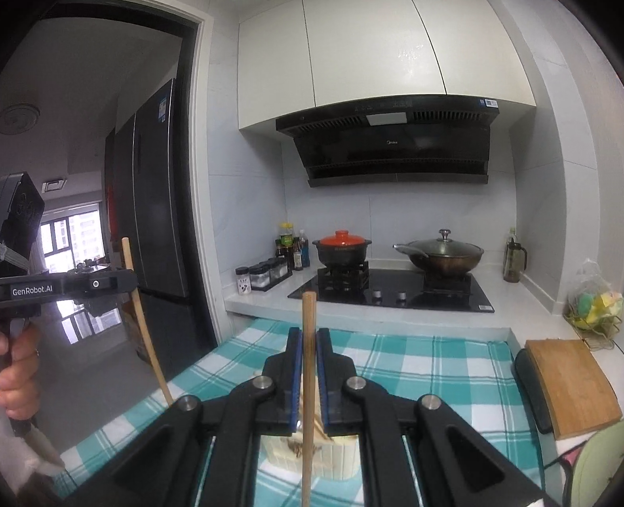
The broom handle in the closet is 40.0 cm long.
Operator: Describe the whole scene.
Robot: A kitchen counter holds a black gas stove with two lidded pots, with seasoning jars and bottles to the left. Below it, a teal and white checked cloth holds a light-coloured basket, and two grippers each hold a wooden stick. A doorway on the left opens to a room with a dark fridge and a bright window.
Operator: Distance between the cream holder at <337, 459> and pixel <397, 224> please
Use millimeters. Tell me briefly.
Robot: They're about 1077 millimeters apart.
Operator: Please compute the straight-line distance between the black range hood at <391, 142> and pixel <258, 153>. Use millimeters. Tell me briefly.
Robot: Approximately 630 millimeters.
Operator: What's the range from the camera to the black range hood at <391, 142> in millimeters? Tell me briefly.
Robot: I'd say 914 millimeters.
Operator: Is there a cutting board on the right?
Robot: Yes, a wooden board is on the right.
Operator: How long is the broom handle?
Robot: The broom handle is 40.0 cm long.
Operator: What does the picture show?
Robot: A kitchen with a stove, two pots and a checked cloth, seen from a gripper holding a wooden stick.
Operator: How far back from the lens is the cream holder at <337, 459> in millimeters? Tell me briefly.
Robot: About 235 millimeters.
